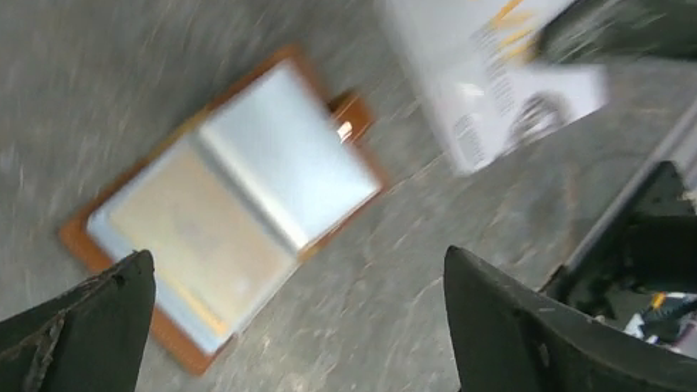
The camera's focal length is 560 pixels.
[request] Lateral offset, tool tip to the brown card holder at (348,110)? Roughly is fine.
[reply] Right by 26 mm.
[request] Distance of the brown card holder from the lens? Roughly is fine.
[reply] About 306 mm.
